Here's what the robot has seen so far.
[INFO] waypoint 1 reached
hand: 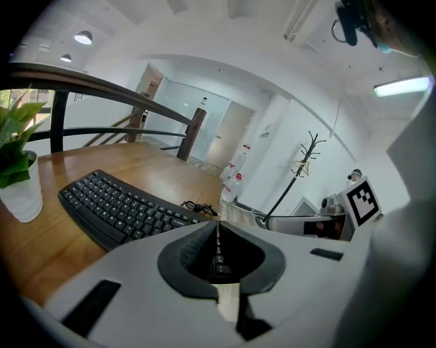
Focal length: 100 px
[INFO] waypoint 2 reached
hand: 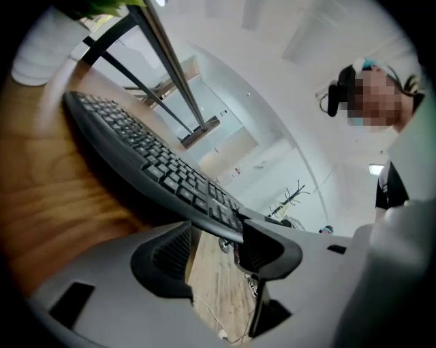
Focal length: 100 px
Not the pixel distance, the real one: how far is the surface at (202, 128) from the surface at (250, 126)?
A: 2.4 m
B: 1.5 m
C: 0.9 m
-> A
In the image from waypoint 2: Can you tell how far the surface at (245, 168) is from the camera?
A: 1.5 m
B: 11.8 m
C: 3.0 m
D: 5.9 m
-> C
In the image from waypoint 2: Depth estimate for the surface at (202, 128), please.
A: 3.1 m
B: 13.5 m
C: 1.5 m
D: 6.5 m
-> C
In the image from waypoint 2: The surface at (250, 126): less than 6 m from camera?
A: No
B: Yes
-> B
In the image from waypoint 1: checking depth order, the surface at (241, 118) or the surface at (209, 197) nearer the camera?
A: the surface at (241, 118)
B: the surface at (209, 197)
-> B
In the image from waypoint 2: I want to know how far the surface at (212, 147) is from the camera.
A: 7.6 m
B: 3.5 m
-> B
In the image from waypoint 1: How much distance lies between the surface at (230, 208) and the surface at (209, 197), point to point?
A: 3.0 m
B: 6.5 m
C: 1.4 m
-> C
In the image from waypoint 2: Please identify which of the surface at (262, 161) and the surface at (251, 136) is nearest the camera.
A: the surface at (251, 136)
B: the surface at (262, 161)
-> B
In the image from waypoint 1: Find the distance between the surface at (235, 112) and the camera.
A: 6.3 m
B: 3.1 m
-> B
